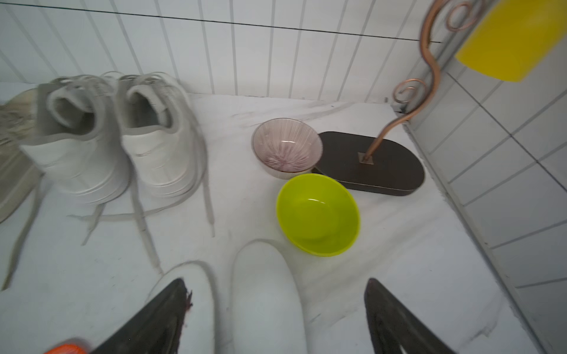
from the fingertips, is the lime green bowl located at (x=317, y=215) under 0.1 meters away
A: Yes B: No
B: No
